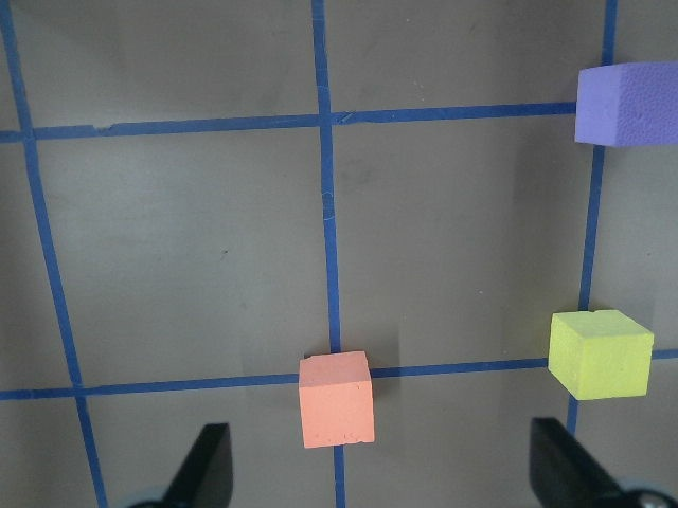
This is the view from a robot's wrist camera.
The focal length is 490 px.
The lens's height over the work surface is 16.7 inches.
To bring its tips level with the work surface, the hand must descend 11.3 inches.
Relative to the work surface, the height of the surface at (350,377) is 2.0 inches.
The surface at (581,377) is 2.5 inches above the work surface.
